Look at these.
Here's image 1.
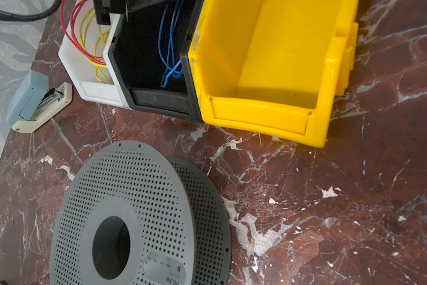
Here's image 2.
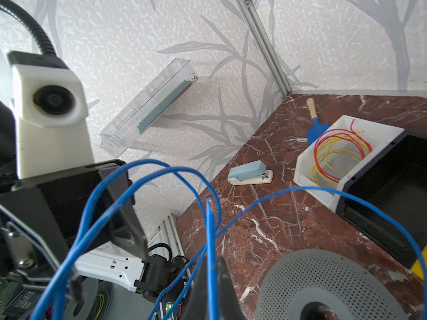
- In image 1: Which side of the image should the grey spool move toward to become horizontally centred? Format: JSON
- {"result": "right"}
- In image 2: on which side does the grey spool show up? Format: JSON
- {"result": "right"}
